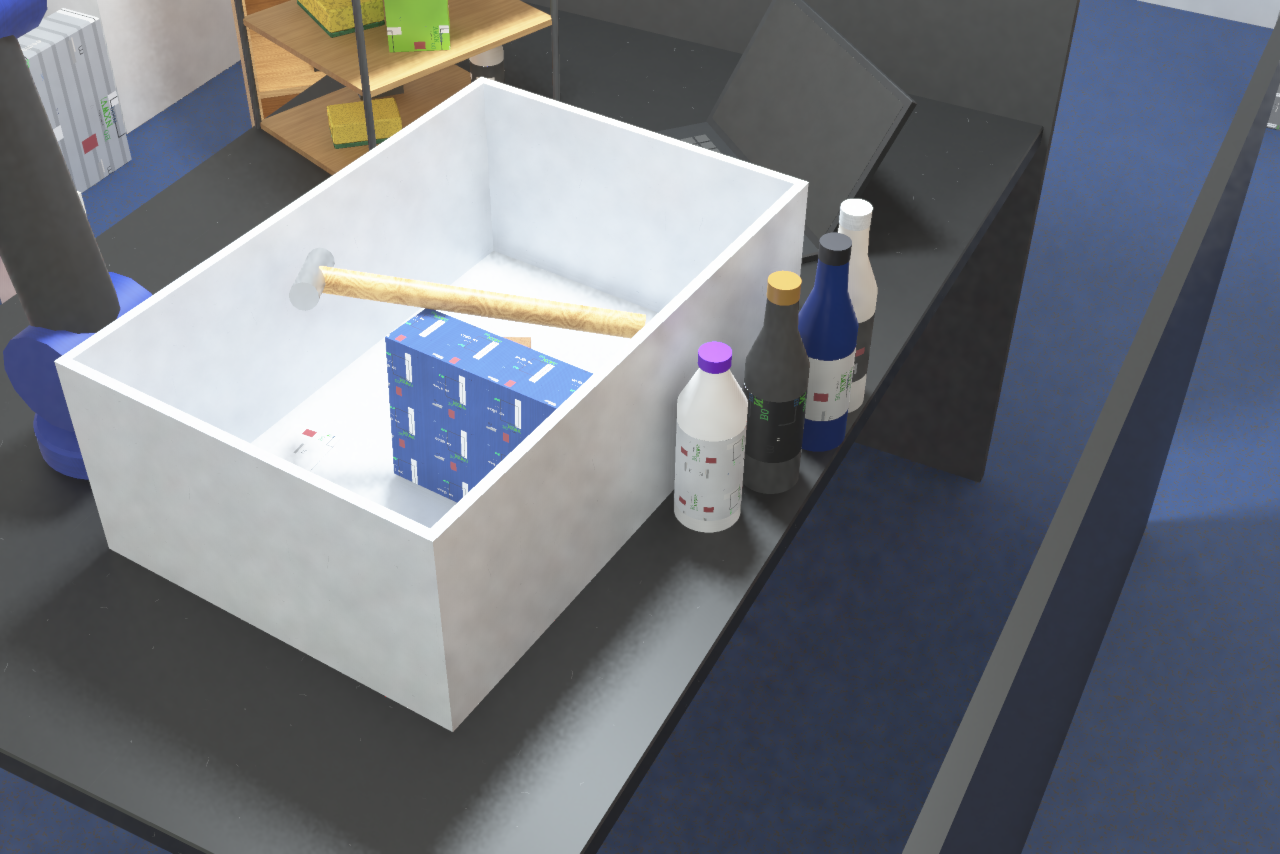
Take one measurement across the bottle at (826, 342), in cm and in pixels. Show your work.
Physical size ≈ 5.0 cm
Endpoints: (803, 342), (855, 342)
Apparent size = 855 - 803 = 52 px
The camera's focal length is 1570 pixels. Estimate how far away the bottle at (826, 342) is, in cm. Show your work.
Distance from the camera = focal length × physical size / apparent size = 1570 × 5.0 / 52 = 151.0 cm
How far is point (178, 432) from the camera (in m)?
1.27
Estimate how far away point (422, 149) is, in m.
1.64
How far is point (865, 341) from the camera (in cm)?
156.7
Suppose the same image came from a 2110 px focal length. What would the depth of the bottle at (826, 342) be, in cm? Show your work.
Distance from the camera = focal length × physical size / apparent size = 2110 × 5.0 / 52 = 202.9 cm
